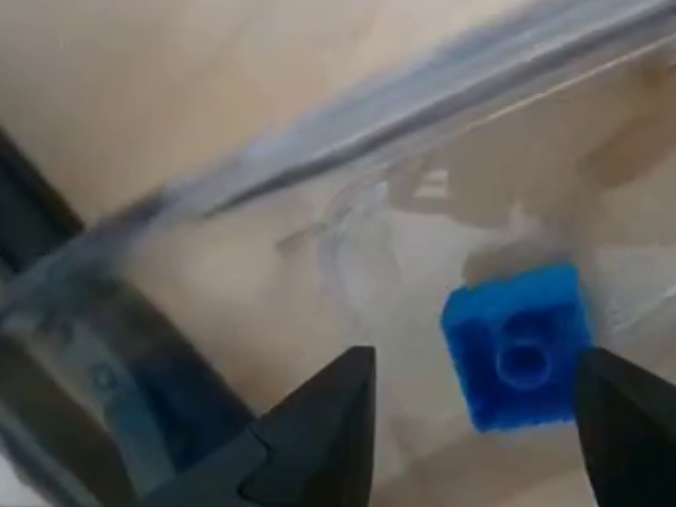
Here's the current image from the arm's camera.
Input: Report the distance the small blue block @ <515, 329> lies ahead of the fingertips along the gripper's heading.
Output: roughly 1.5 inches
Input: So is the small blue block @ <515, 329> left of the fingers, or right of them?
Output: right
